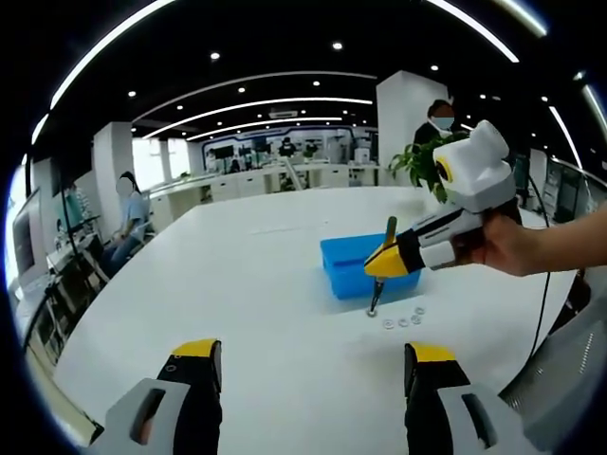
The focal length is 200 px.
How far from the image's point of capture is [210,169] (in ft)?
15.413

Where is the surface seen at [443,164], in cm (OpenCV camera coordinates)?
(11.9, -7.3, 14.3)

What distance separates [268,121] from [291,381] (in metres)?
5.443

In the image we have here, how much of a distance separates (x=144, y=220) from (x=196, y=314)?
6.594 ft

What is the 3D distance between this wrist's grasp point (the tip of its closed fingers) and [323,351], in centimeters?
13.2

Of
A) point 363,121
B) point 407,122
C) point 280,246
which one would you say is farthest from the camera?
point 363,121

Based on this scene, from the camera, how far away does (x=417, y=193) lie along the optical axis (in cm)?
98.8

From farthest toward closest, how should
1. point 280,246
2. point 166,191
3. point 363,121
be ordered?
1. point 363,121
2. point 166,191
3. point 280,246

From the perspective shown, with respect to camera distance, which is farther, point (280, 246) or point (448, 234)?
point (280, 246)

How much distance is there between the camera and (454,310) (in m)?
0.251

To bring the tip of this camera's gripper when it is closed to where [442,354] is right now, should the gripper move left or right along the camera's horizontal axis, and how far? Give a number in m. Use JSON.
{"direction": "right", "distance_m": 0.064}

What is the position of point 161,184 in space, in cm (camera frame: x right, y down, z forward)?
(-389.2, -155.7, 389.0)

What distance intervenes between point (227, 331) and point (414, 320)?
0.903 feet

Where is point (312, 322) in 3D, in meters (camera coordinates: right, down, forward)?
(-0.001, 0.111, 0.270)

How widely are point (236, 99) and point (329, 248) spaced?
4683 millimetres

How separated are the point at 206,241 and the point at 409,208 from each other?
29.77 inches

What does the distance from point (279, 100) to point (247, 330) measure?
4719 mm

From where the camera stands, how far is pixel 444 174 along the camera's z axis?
0.152m

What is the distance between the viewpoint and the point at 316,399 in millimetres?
165

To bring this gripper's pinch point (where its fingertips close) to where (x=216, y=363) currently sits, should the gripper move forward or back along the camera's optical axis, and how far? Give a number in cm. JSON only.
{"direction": "back", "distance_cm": 3.4}

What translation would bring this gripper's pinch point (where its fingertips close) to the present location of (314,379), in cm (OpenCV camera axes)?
(-0.2, 9.3, 7.3)

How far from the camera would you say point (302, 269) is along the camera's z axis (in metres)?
0.395

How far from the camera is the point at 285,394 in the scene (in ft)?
0.561

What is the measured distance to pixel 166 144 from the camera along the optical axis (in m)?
3.897

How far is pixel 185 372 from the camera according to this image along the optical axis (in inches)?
2.42

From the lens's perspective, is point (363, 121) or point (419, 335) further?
point (363, 121)

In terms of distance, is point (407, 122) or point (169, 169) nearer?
point (407, 122)
